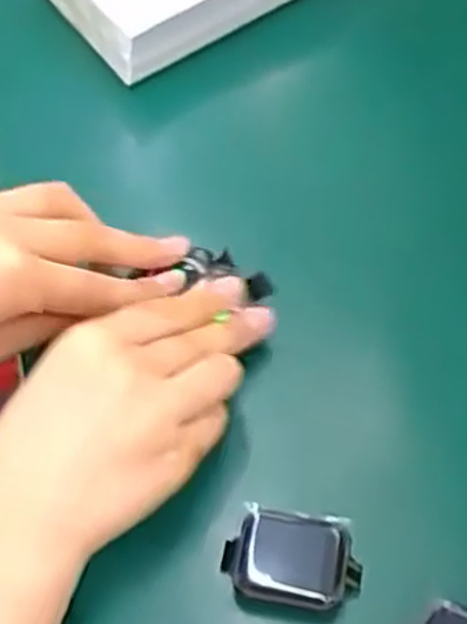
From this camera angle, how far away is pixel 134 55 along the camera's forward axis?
1.593 feet

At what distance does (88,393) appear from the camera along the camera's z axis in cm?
31.0

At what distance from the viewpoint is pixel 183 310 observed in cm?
36.2

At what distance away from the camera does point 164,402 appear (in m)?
0.319

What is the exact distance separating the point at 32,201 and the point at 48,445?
0.118 m

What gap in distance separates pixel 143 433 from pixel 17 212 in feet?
0.395

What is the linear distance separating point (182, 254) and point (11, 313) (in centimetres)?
9.2

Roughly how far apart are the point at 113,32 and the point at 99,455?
0.861ft

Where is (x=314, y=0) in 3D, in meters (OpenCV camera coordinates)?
(0.047, -0.182, 0.528)

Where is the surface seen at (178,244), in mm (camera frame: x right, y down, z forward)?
(-26, -31, 412)

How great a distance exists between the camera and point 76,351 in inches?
12.57

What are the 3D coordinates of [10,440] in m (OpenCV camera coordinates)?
(-0.081, 0.047, 0.314)

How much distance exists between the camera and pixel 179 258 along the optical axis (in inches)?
16.18

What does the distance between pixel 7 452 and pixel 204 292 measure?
4.45 inches

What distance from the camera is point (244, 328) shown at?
15.18 inches

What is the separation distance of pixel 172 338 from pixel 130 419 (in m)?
0.049

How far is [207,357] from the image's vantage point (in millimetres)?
343

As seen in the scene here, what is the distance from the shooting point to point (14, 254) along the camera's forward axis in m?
0.348
